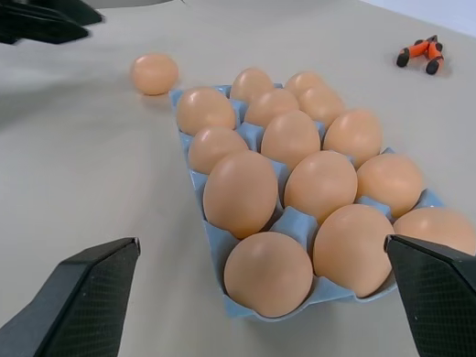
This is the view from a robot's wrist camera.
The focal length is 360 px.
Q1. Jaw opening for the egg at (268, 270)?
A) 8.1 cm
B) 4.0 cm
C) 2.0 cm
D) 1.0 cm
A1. B)

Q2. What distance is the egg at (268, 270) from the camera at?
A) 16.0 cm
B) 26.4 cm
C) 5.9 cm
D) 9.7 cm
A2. A)

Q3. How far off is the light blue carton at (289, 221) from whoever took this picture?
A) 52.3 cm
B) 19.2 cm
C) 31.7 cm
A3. B)

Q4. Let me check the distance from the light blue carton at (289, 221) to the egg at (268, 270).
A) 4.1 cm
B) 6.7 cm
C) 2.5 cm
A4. A)

